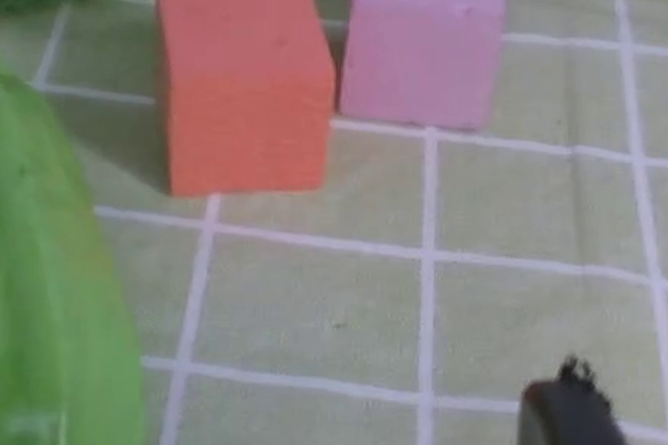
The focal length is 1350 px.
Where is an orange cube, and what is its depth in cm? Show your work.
Position in the image: (249, 70)
Endpoints: (157, 87), (336, 79)
Size in the image = √((336 - 157)² + (87 - 79)²) = 179 px
True size ≈ 3.8 cm
Distance from the camera = focal length × true size / size in the image = 1350 × 3.8 / 179 = 28.7 cm
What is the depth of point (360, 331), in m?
0.276
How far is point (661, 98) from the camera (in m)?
0.330
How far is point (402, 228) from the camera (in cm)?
29.7
